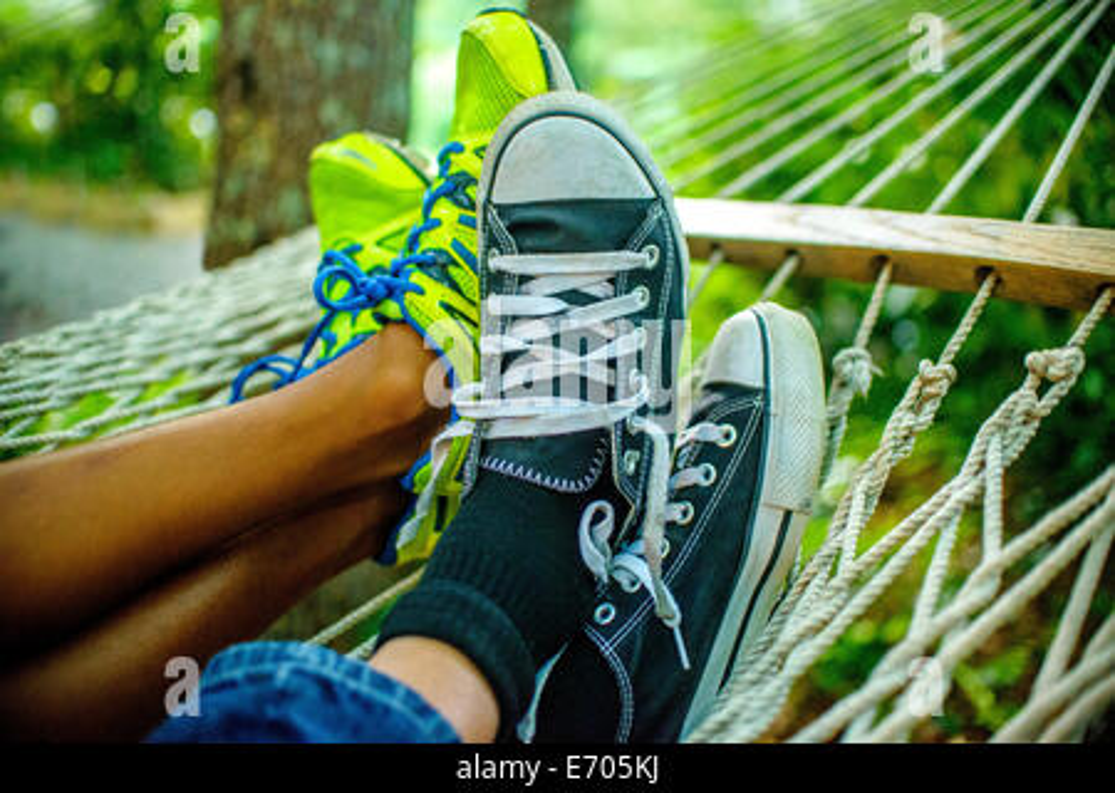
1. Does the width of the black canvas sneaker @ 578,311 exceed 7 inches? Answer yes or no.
no
